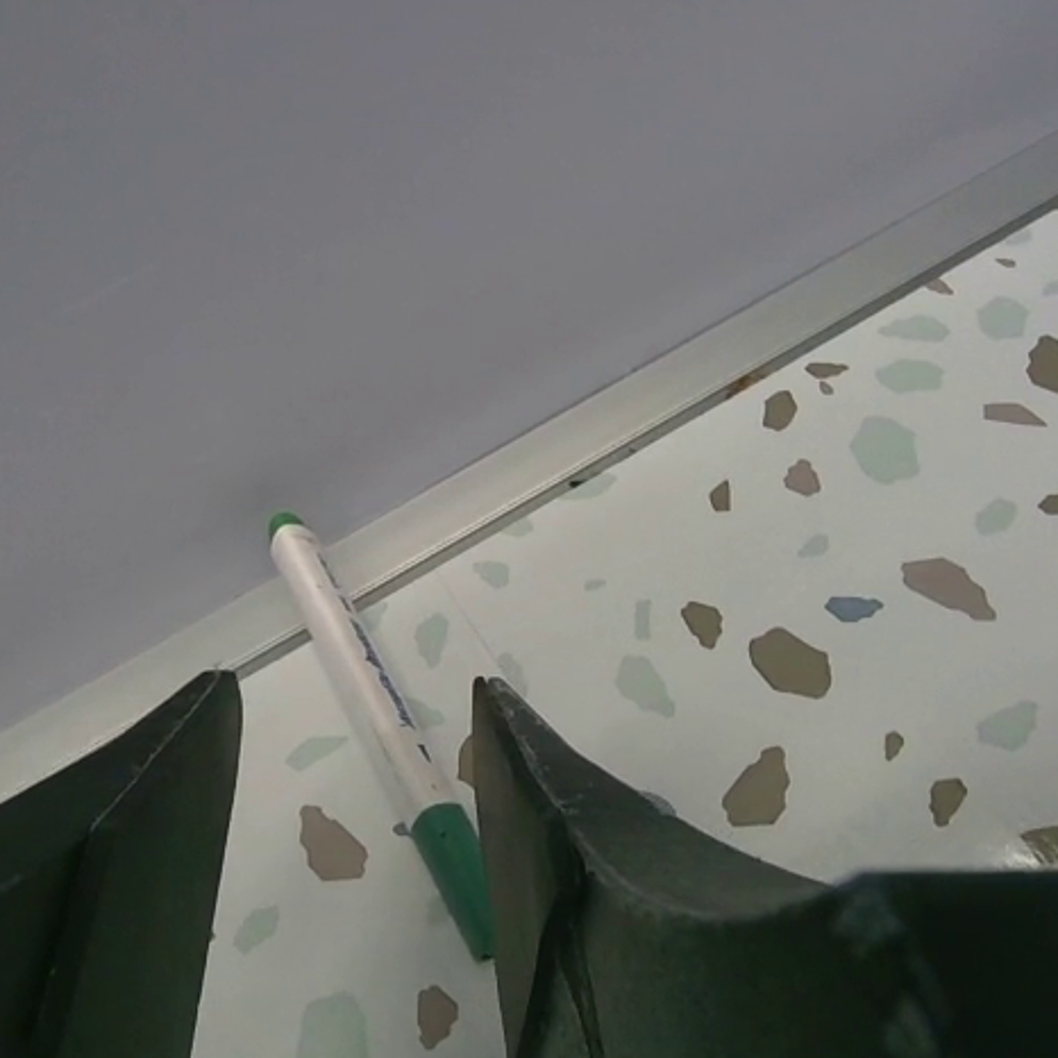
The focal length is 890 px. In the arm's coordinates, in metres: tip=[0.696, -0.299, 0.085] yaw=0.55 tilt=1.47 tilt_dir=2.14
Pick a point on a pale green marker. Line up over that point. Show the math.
Pale green marker: pixel (421, 788)
Going straight down, the gripper lands at: (425, 811)
Offset right in the picture ≈ -0.001 m
Offset up in the picture ≈ 0.006 m
Picture right, in the arm's axes = (cos(yaw), sin(yaw)) = (cos(0.55), sin(0.55)) = (0.853, 0.523)
Picture up, in the arm's axes = (-sin(yaw), cos(yaw)) = (-0.523, 0.853)
Move = offset right * picture right + offset up * picture up = -0.001 * (0.853, 0.523) + 0.006 * (-0.523, 0.853) = (-0.004, 0.005) m
Target = tip + move = (0.696, -0.299) + (-0.004, 0.005) = (0.692, -0.294) m
Length of the move = sqrt((-0.004)^2 + 0.005^2) = 0.006 m
Lined up before the move (within 0.02 m)? 0.006 < 0.02, so yes
